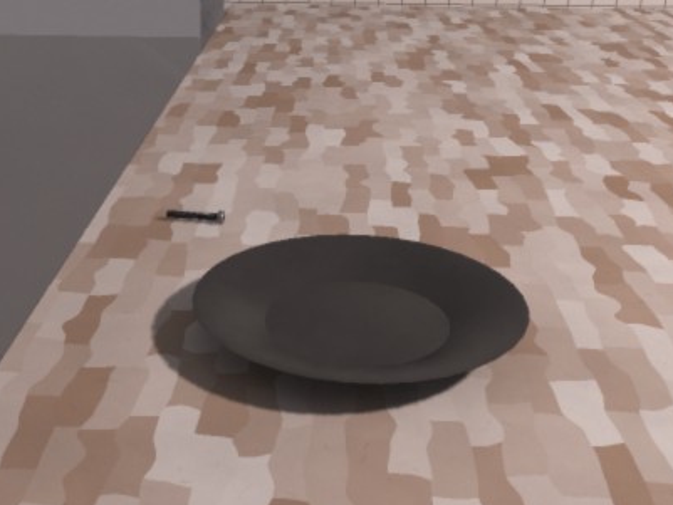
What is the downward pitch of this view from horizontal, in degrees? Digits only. 23
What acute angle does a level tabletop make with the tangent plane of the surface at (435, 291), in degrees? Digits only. 27
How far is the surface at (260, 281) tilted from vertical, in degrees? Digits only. 67
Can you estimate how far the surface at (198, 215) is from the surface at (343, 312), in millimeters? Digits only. 148
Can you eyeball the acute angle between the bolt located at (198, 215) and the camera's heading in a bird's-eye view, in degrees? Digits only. 85
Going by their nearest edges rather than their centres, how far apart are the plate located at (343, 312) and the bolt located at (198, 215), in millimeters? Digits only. 71
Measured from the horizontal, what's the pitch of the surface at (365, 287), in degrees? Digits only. 2
